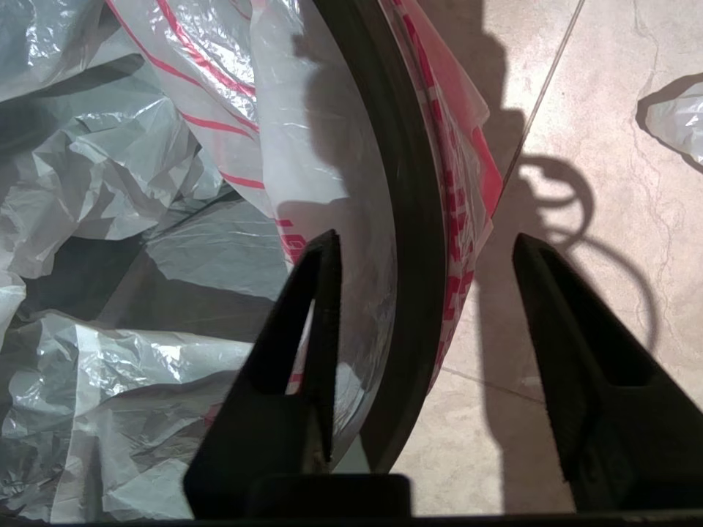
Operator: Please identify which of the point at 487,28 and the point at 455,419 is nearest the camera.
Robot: The point at 487,28.
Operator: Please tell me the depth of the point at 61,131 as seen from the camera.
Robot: 23.2 centimetres.
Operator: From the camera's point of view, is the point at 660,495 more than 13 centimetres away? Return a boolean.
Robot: False
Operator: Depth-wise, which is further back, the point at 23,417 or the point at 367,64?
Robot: The point at 23,417.
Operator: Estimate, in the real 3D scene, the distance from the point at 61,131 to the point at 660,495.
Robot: 26.4 centimetres.
